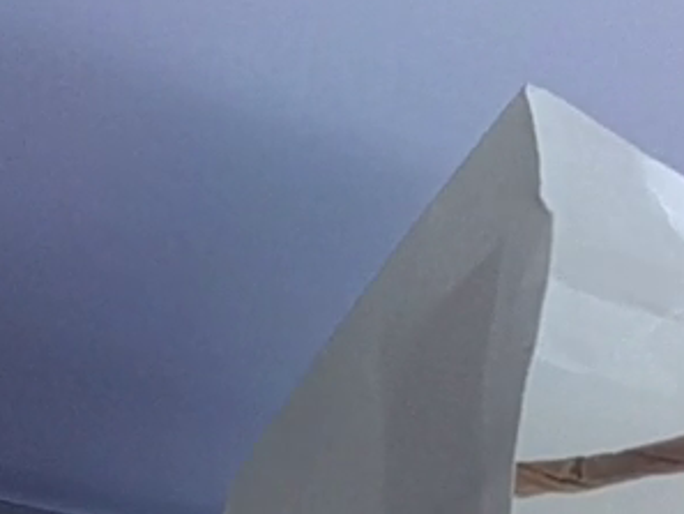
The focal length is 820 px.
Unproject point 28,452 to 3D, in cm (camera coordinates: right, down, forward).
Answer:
(-27.1, 16.0, 64.8)

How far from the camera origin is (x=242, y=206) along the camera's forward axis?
55.9 cm

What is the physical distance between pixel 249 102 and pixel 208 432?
286 mm

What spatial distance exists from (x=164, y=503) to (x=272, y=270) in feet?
0.86

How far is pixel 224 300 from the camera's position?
597 mm

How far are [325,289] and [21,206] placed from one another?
22.9cm

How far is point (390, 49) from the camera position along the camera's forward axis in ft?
1.69

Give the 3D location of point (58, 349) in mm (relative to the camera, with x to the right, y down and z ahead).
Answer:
(-218, 66, 598)

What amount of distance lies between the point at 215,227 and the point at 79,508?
31.4 centimetres

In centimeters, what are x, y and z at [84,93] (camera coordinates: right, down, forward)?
(-16.5, -10.5, 49.8)

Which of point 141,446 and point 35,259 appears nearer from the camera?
point 35,259

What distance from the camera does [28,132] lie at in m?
0.50

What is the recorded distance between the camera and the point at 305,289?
1.978ft

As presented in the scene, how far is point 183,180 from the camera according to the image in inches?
21.30

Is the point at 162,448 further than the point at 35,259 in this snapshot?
Yes

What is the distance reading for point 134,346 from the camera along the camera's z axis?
1.991ft

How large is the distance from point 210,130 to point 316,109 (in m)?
0.07

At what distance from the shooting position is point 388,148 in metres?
0.55

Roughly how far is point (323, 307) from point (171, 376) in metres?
0.13

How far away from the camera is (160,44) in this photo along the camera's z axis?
49.0 cm
